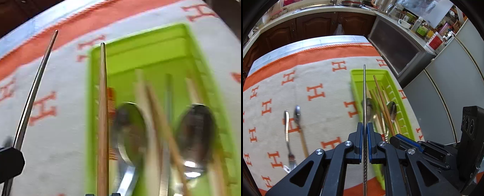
the wooden chopstick located at [102, 130] observed depth	0.14m.
distance camera to the surface at [207, 183]	0.17m.
d(the surface at [123, 192], the surface at [97, 39])	0.24m.
estimated 3D distance, the surface at [72, 189] to the wooden chopstick located at [102, 130]	0.10m.
